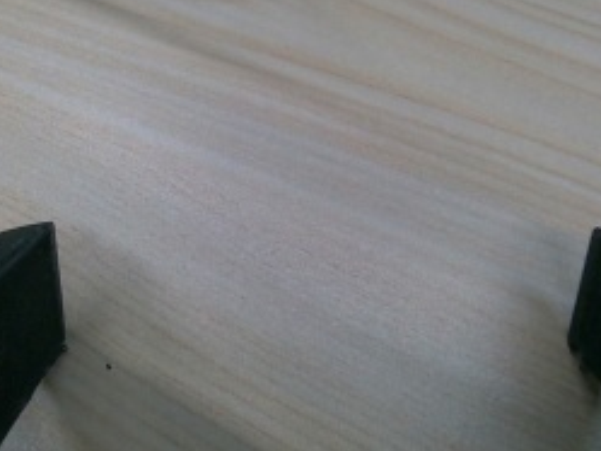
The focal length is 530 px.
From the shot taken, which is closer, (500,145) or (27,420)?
(27,420)

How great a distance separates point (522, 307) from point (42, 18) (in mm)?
131

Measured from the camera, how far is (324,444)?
9.3cm

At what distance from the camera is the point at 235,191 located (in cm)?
11.1

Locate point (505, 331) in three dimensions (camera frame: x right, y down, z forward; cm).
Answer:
(3.8, 2.0, 10.2)

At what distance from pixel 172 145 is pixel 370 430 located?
0.230 ft

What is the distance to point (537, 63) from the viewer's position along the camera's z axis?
12.9 centimetres

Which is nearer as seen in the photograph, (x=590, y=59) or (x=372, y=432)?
(x=372, y=432)

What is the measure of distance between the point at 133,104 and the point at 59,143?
19 mm

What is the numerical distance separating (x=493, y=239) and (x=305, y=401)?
0.050 metres

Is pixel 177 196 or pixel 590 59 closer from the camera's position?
pixel 177 196

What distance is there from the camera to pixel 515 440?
95 millimetres

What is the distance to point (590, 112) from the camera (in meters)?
0.124

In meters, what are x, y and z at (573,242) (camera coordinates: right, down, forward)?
(0.055, 0.003, 0.111)

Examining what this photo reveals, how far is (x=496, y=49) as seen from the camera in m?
0.130

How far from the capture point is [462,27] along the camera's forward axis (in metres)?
0.132

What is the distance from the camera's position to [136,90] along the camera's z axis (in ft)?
0.393

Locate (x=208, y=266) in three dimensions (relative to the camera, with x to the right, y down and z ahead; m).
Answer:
(-0.018, 0.008, 0.104)

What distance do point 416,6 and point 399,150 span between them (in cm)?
4.4

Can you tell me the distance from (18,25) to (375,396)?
12.2 centimetres

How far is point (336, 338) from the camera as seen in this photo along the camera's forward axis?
10.0 cm
